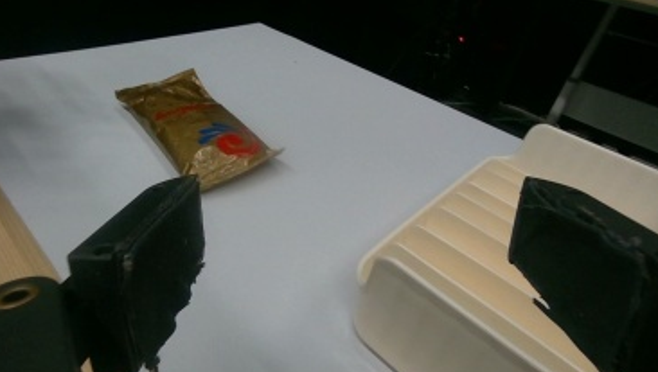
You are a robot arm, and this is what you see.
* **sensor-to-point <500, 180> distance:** 31.3 cm.
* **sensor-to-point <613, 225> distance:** 6.6 cm.
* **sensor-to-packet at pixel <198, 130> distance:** 36.9 cm.
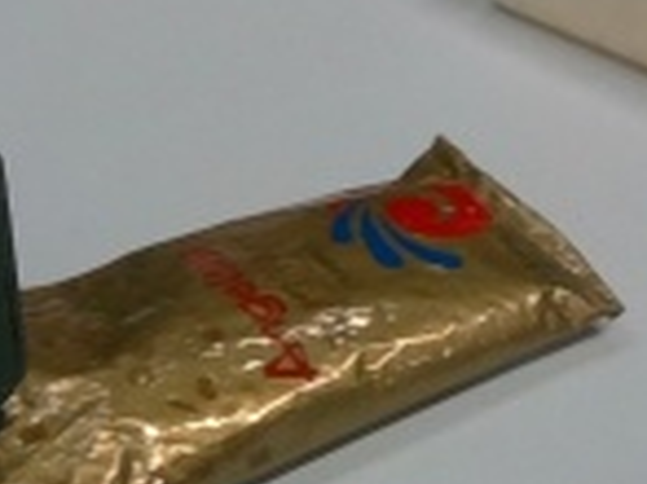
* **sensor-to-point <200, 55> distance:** 44.5 cm.
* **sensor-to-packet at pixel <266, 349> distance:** 24.4 cm.
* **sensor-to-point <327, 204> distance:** 30.2 cm.
